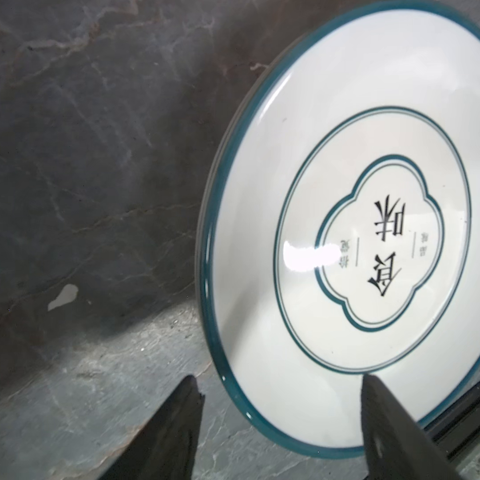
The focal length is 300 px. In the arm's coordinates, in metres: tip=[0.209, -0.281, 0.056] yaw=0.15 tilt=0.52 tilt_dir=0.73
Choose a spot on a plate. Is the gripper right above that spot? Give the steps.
Plate: at (369, 201)
Spot straight below the gripper: (248, 342)
Offset right in the picture ≈ 0.071 m
Offset up in the picture ≈ 0.047 m
Picture right, in the arm's axes = (cos(yaw), sin(yaw)) = (cos(0.15), sin(0.15)) = (0.989, 0.149)
Picture up, in the arm's axes = (-sin(yaw), cos(yaw)) = (-0.149, 0.989)
Move = offset right × picture right + offset up × picture up = 0.071 × (0.989, 0.149) + 0.047 × (-0.149, 0.989) = (0.063, 0.057) m
Target = tip + move = (0.209, -0.281) + (0.063, 0.057) = (0.272, -0.224) m
Length of the move = √(0.063² + 0.057²) = 0.085 m
Lined up (within 0.02 m)? 0.085 ≥ 0.02, so no
